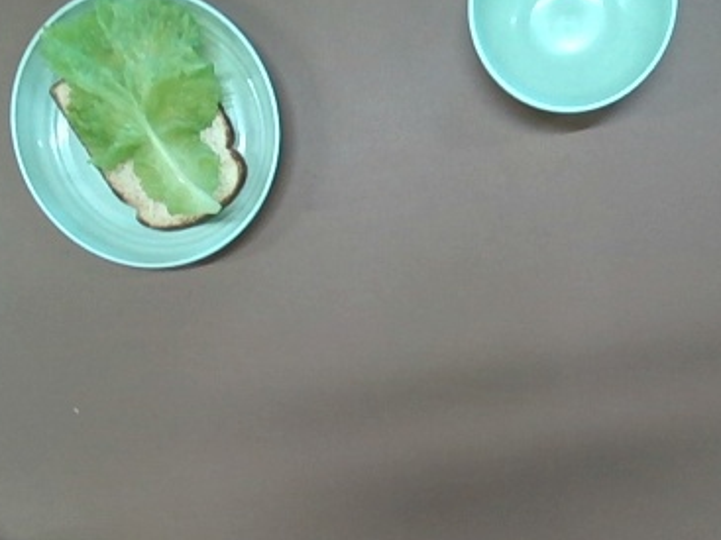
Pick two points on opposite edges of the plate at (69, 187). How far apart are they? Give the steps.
Real size ≈ 19.7 cm
Edge pixels: (51, 219), (238, 32)
Size in the image = √((238 − 51)² + (219 − 32)²) = 264 px
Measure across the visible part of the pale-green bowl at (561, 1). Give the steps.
Real size ≈ 13.5 cm
Edge pixels: (468, 1), (676, 1)
Size in the image = 676 − 468 = 208 px
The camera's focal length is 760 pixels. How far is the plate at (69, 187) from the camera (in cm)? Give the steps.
Distance from the camera = focal length × real size / size in the image = 760 × 19.7 / 264 = 56.7 cm
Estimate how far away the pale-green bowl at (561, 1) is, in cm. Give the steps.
Distance from the camera = focal length × real size / size in the image = 760 × 13.5 / 208 = 49.3 cm
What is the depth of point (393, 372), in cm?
59.8
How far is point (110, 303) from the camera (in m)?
0.60
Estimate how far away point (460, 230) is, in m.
0.57
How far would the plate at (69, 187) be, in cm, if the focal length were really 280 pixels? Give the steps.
Distance from the camera = focal length × real size / size in the image = 280 × 19.7 / 264 = 20.9 cm
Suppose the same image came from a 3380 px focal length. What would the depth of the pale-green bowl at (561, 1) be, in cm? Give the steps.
Distance from the camera = focal length × real size / size in the image = 3380 × 13.5 / 208 = 219.4 cm
